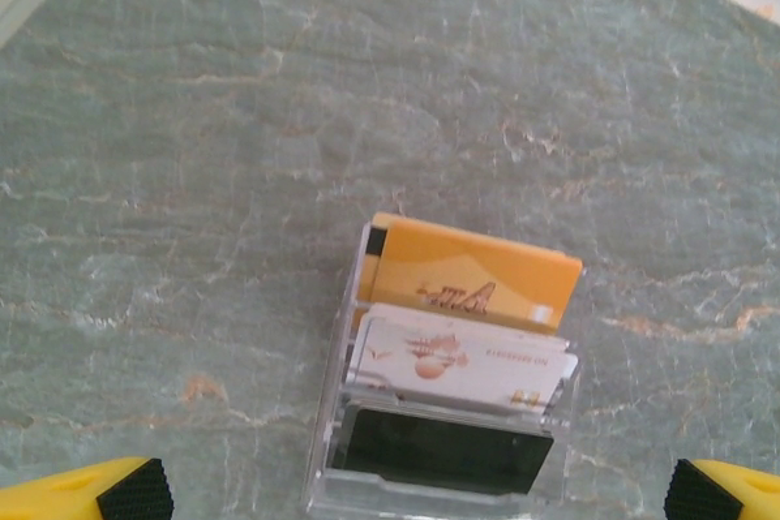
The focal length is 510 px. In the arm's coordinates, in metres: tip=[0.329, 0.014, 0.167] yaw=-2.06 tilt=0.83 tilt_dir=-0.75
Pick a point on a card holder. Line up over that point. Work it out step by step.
Card holder: pixel (415, 455)
Spot straight below the gripper: (336, 478)
Gap right in the image ≈ 0.030 m
Gap up in the image ≈ 0.009 m
Image right, in the arm's axes = (cos(yaw), sin(yaw)) = (cos(-2.06), sin(-2.06)) = (-0.470, -0.883)
Image up, in the arm's axes = (-sin(yaw), cos(yaw)) = (0.883, -0.470)
Move = gap right × image right + gap up × image up = 0.030 × (-0.470, -0.883) + 0.009 × (0.883, -0.470) = (-0.006, -0.031) m
New position = tip + move = (0.329, 0.014) + (-0.006, -0.031) = (0.323, -0.017) m
Length of the move = √((-0.006)² + (-0.031)²) = 0.032 m
Lined up before moving (within 0.02 m)? 0.032 ≥ 0.02, so no
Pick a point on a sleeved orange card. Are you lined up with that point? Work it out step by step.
Sleeved orange card: pixel (438, 269)
Spot straight below the gripper: (336, 478)
Gap right in the image ≈ 0.035 m
Gap up in the image ≈ 0.083 m
Image right, in the arm's axes = (cos(yaw), sin(yaw)) = (cos(-2.06), sin(-2.06)) = (-0.470, -0.883)
Image up, in the arm's axes = (-sin(yaw), cos(yaw)) = (0.883, -0.470)
Move = gap right × image right + gap up × image up = 0.035 × (-0.470, -0.883) + 0.083 × (0.883, -0.470) = (0.057, -0.070) m
New position = tip + move = (0.329, 0.014) + (0.057, -0.070) = (0.386, -0.056) m
Length of the move = √(0.057² + (-0.070)²) = 0.090 m
Lined up (within 0.02 m)? 0.090 ≥ 0.02, so no
